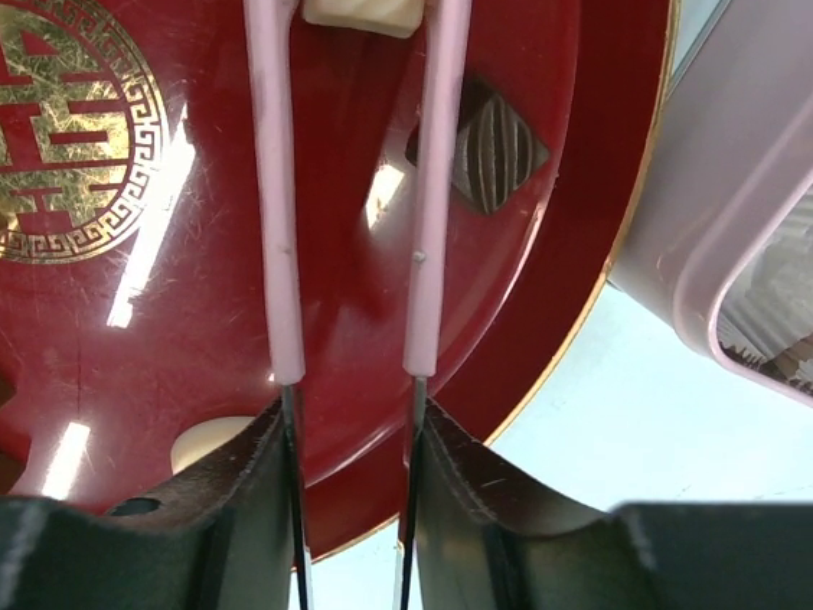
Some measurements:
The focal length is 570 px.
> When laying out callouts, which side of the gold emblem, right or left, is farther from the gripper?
left
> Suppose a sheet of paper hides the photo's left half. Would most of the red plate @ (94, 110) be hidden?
yes
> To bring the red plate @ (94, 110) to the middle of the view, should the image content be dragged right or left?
right
